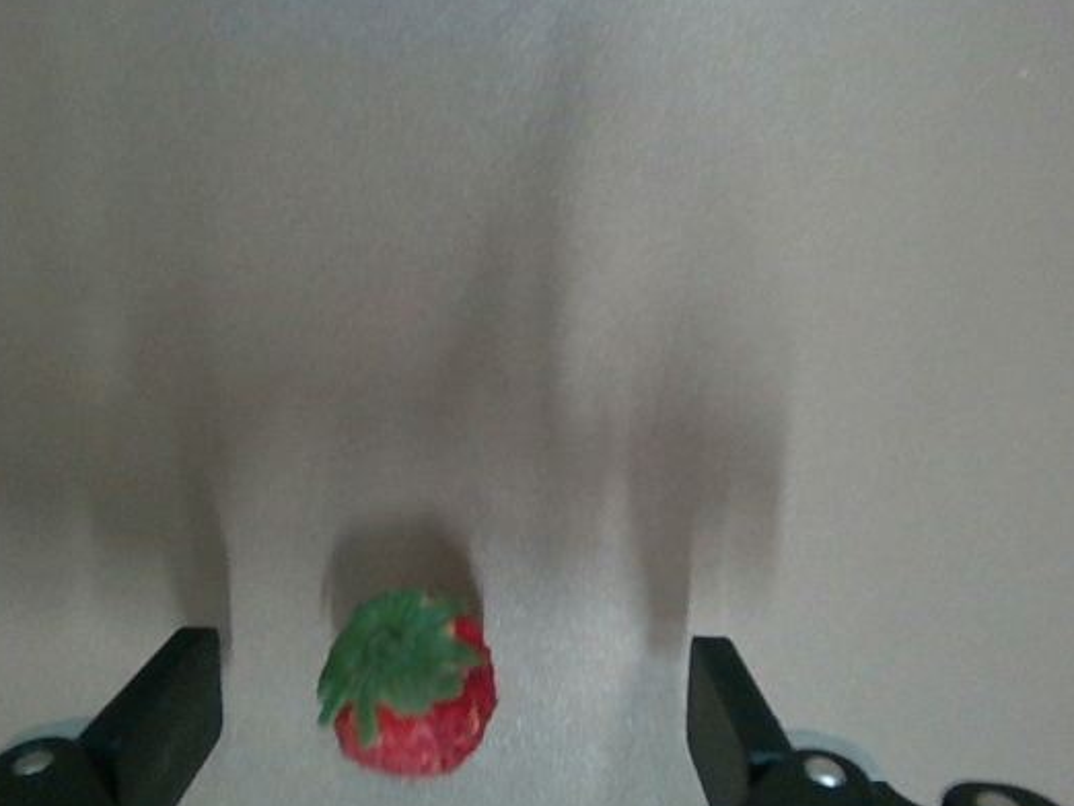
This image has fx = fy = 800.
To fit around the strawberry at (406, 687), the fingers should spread 3.0 centimetres.
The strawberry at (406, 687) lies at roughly 13.4 centimetres from the camera.
